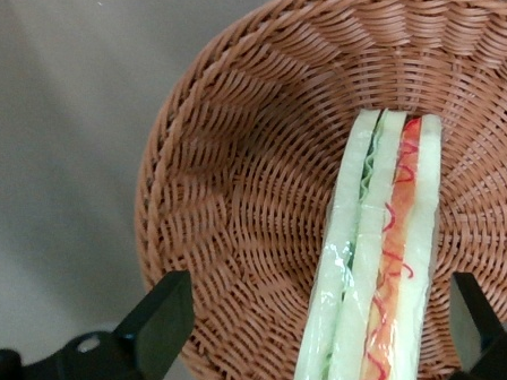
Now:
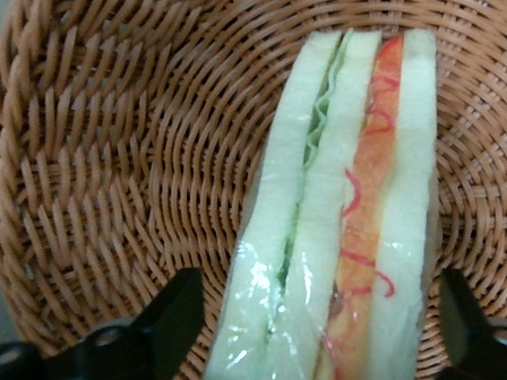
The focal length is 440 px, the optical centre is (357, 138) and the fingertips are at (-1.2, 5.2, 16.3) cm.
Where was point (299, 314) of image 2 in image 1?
[360, 285]
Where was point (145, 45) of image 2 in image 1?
[244, 108]
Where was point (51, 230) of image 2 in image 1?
[174, 230]
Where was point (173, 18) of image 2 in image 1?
[265, 91]
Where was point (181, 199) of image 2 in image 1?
[256, 212]
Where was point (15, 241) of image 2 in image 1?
[156, 236]
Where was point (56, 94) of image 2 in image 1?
[189, 142]
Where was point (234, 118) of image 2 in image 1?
[294, 154]
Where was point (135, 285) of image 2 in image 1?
[219, 270]
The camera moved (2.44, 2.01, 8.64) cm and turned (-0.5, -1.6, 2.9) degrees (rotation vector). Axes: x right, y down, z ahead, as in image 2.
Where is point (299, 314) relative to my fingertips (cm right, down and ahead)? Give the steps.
Same point in image 1: (360, 285)
Lens distortion: small
With the camera's turn undone = (360, 285) rotated by (0.5, 1.6, -2.9) degrees = (380, 280)
Disparity in x = 380 - 299 = 81 px
Pixels from centre = 380 - 357 = 23 px
Depth = (focal length * move right - pixels from centre * move ahead) / disparity = (440 * 2.44 - 23 * 8.64) / 81 = (1073.6 - 198.72) / 81 = 874.88 / 81 = 10.8 cm
Right of the camera = (x - centre x) * depth / focal length = (299 - 357) * 10.8 / 440 = -1.4 cm
Down from the camera = (y - centre y) * depth / focal length = (314 - 138) * 10.8 / 440 = 4.3 cm
From the fingertips = (right, down, depth) - fingertips = (-1.4, 4.3, 10.8) - (-1.2, 5.2, 16.3) = (-0.2, -0.9, -5.5) cm
Between the fingers? no
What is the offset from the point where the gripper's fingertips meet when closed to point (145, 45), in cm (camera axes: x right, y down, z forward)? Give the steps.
Same point in image 1: (244, 108)
Lens distortion: small
With the camera's turn undone = (244, 108) rotated by (0.5, 1.6, -2.9) degrees = (255, 110)
Disparity in x = 255 - 145 = 110 px
Pixels from centre = 255 - 357 = -102 px
Depth = (focal length * move right - pixels from centre * move ahead) / disparity = (440 * 2.44 - (-102) * 8.64) / 110 = (1073.6 - (-881.28)) / 110 = 1954.88 / 110 = 17.8 cm
Right of the camera = (x - centre x) * depth / focal length = (145 - 357) * 17.8 / 440 = -8.6 cm
Down from the camera = (y - centre y) * depth / focal length = (45 - 138) * 17.8 / 440 = -3.8 cm
From the fingertips = (right, down, depth) - fingertips = (-8.6, -3.8, 17.8) - (-1.2, 5.2, 16.3) = (-7.4, -9.0, 1.5) cm
Between the fingers? no
